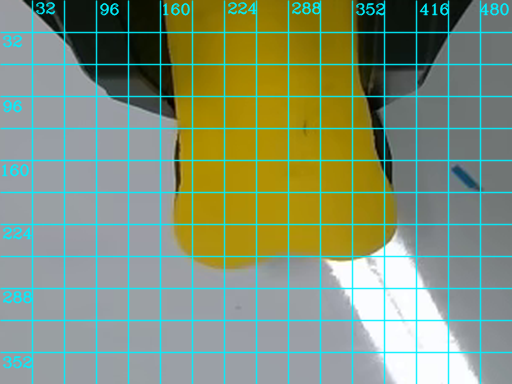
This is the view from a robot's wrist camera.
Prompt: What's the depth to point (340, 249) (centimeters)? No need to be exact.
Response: 10 cm

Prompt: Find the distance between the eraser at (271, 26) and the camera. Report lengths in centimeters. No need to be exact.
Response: 8 cm

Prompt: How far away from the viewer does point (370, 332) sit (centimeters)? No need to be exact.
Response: 13 cm

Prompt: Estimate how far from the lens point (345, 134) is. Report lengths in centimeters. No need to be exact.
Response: 9 cm

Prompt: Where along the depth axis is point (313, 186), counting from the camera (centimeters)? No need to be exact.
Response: 9 cm

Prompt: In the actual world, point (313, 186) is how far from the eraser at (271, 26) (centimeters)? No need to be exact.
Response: 2 cm

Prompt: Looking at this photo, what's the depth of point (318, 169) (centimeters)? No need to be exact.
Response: 9 cm

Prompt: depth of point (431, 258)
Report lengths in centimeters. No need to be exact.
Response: 13 cm

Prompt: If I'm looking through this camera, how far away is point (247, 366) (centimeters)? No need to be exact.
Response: 14 cm

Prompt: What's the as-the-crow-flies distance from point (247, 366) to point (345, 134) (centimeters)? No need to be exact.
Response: 7 cm

